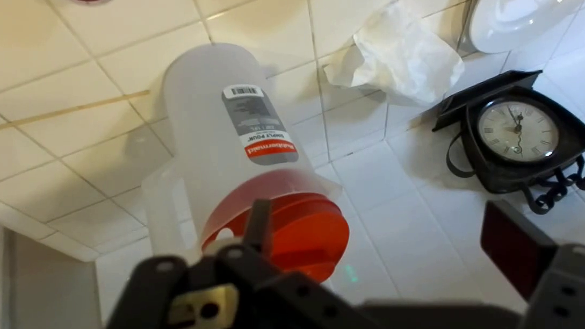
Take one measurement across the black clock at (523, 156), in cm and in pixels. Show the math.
True size ≈ 24.1 cm
Endpoints: (484, 81), (551, 208)
Size in the image = √((551 − 484)² + (208 − 81)²) = 144 px
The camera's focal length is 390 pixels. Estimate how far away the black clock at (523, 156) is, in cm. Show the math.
Distance = focal length × true size / size in the image = 390 × 24.1 / 144 = 65.3 cm
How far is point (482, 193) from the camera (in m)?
0.659
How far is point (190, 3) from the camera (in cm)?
37.0
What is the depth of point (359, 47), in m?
0.484
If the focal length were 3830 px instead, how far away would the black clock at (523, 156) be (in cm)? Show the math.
Distance = focal length × true size / size in the image = 3830 × 24.1 / 144 = 641.0 cm
